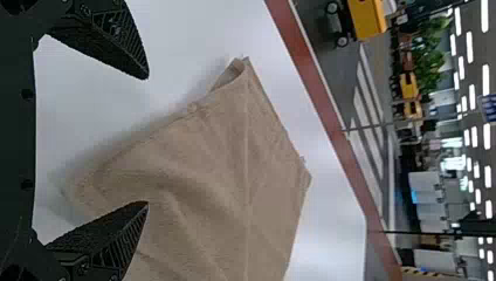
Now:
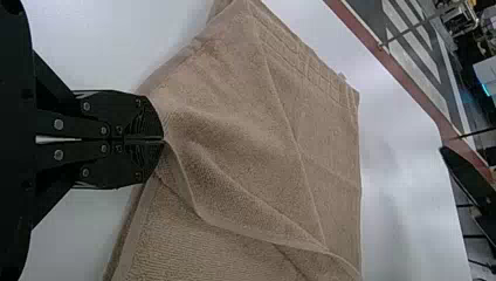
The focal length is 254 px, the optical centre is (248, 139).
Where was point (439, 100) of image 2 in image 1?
[376, 193]
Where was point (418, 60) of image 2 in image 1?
[369, 153]
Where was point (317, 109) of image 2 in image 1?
[274, 183]
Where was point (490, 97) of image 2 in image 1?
[415, 205]
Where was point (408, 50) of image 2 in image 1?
[364, 143]
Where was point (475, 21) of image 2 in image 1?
[418, 138]
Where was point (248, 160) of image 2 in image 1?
[207, 215]
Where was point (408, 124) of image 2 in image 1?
[343, 214]
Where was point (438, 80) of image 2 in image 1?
[380, 175]
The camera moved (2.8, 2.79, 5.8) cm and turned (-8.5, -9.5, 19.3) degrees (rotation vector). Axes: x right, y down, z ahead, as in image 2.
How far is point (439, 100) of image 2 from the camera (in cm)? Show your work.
Same point in image 1: (376, 193)
Lens distortion: small
Without the rotation = (376, 193) rotated by (8.5, 9.5, -19.3) degrees = (438, 102)
Disparity in y = 102 − 100 = 2 px, too small to triangulate
Depth ≈ 424.2 cm
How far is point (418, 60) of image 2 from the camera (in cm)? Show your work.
Same point in image 1: (369, 153)
Lens distortion: small
Without the rotation = (369, 153) rotated by (8.5, 9.5, -19.3) degrees = (418, 62)
Disparity in y = 62 − 60 = 2 px, too small to triangulate
Depth ≈ 416.3 cm
